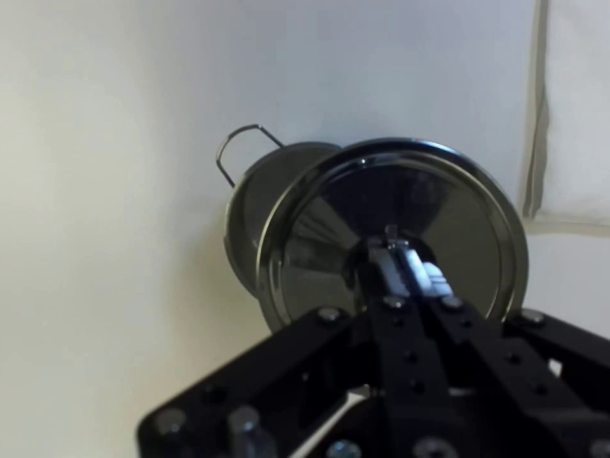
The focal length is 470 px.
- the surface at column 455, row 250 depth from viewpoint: 18.8 cm
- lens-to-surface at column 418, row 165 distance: 18.1 cm
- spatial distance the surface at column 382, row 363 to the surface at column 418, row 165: 10.3 cm
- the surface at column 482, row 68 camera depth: 29.0 cm
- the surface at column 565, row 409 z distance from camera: 8.3 cm
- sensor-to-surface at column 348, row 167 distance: 18.1 cm
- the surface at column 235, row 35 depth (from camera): 28.6 cm
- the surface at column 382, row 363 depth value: 9.7 cm
